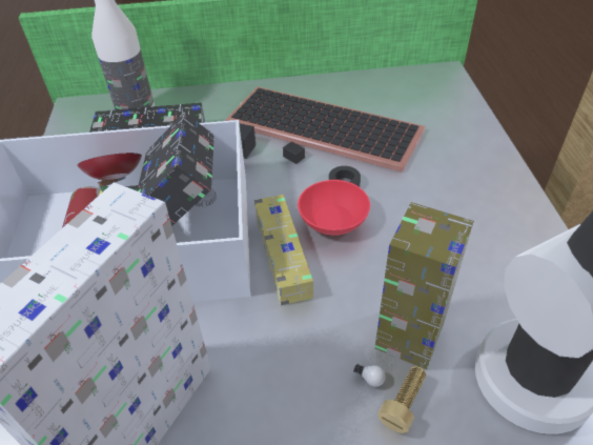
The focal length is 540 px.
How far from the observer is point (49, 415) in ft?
1.42

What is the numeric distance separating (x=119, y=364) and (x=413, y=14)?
3.011 ft

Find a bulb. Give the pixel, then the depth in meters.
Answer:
[371,373], 0.654 meters

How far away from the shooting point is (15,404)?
39.3 centimetres

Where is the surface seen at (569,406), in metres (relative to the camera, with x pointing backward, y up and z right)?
(-0.608, -0.204, 0.302)

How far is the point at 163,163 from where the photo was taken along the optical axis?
0.75m

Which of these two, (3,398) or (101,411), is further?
(101,411)

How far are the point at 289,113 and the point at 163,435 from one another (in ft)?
2.11

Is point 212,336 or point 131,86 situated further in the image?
point 131,86

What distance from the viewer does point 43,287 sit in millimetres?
415

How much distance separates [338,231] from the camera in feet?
2.65

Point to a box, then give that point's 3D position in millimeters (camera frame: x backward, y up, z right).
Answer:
[179, 166], at (-709, 74, -155)

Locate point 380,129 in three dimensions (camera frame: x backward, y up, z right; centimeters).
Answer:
(-100.3, 17.1, 15.4)

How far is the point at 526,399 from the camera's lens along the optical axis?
24.21 inches

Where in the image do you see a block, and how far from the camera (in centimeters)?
[293,153], 95.4 centimeters

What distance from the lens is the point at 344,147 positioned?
0.97 metres

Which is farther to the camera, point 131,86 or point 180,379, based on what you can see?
point 131,86

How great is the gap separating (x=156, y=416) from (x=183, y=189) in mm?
292

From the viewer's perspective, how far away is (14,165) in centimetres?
87.7

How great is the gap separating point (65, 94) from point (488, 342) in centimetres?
96.3
